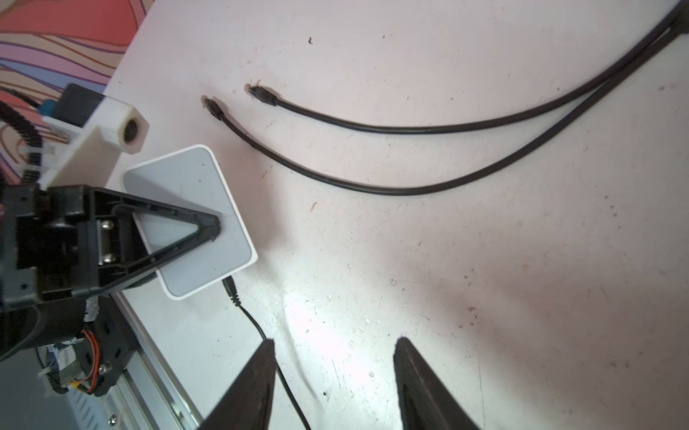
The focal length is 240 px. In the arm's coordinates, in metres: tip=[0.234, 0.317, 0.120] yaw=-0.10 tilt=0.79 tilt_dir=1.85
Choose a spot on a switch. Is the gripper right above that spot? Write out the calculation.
Switch: pixel (194, 175)
Where the gripper would land: (375, 314)
Offset right in the image ≈ -0.130 m
Offset up in the image ≈ 0.104 m
Image right, in the arm's axes = (cos(yaw), sin(yaw)) = (cos(-0.10), sin(-0.10)) = (0.995, -0.100)
Image up, in the arm's axes = (-sin(yaw), cos(yaw)) = (0.100, 0.995)
Move = offset right * image right + offset up * image up = -0.130 * (0.995, -0.100) + 0.104 * (0.100, 0.995) = (-0.119, 0.116) m
Target = tip + move = (0.234, 0.317) + (-0.119, 0.116) = (0.115, 0.433) m
Length of the move = sqrt((-0.119)^2 + 0.116^2) = 0.166 m
Lined up (within 0.02 m)? 0.166 >= 0.02, so no
